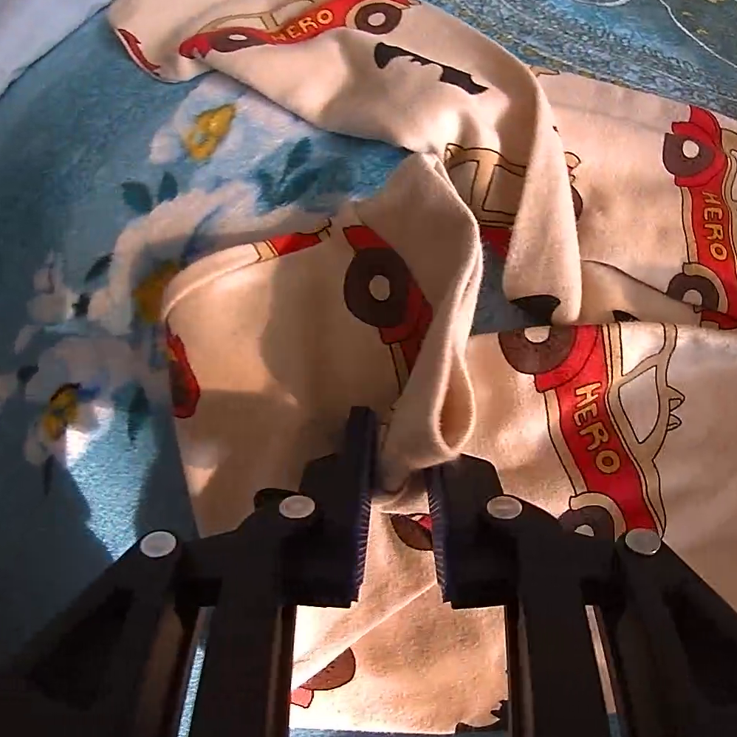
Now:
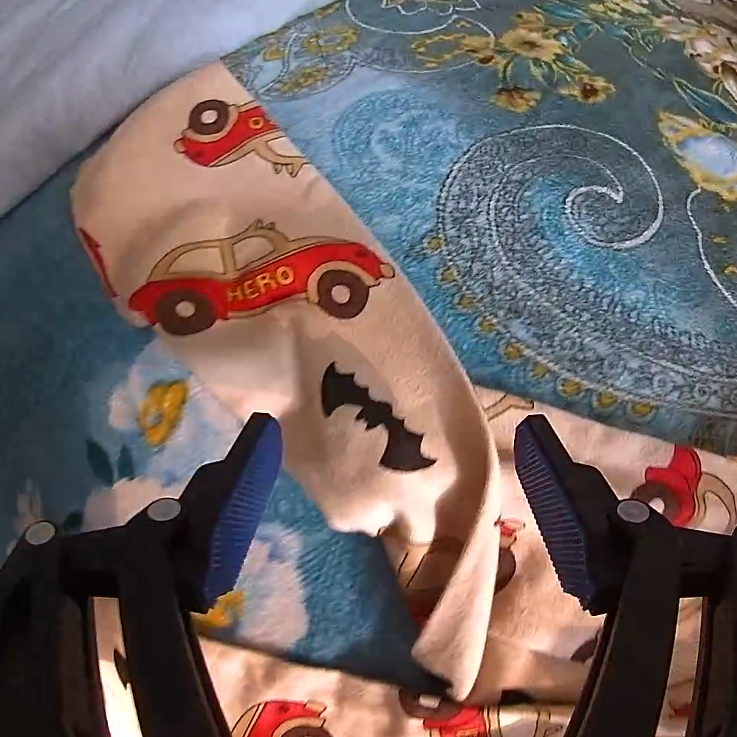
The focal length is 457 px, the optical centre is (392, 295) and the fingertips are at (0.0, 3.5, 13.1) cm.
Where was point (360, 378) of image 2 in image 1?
[406, 47]
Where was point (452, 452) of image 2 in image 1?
[499, 87]
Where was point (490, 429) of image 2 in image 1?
[531, 73]
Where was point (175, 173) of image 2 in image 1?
out of view
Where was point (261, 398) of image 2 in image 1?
[315, 82]
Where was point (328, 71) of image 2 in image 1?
out of view
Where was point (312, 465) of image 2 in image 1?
[373, 101]
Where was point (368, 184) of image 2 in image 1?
out of view
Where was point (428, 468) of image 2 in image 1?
[482, 93]
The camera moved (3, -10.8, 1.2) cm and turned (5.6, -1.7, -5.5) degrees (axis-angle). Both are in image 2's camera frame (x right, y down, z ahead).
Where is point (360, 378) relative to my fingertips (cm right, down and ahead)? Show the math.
In image 1: (406, 47)
Lens distortion: too large to triangulate
Depth by eye ≈ 15.4 cm
Right of the camera = (x - centre x) * depth / focal length = (360 - 392) * 15.4 / 457 = -1.1 cm
Down from the camera = (y - centre y) * depth / focal length = (378 - 295) * 15.4 / 457 = 2.8 cm
Offset = (right, down, depth) - fingertips = (-1.1, 2.8, 15.4) - (0.0, 3.5, 13.1) = (-1.1, -0.7, 2.3) cm
Between the fingers? no
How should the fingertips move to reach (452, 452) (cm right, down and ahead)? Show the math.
In image 1: (499, 87)
Lens distortion: too large to triangulate
Depth by eye ≈ 13.9 cm
Right of the camera ≈ 1.9 cm
Down from the camera ≈ 5.0 cm
Offset = (right, down, depth) - fingertips = (1.9, 5.0, 13.9) - (0.0, 3.5, 13.1) = (1.9, 1.5, 0.8) cm
Between the fingers? maybe
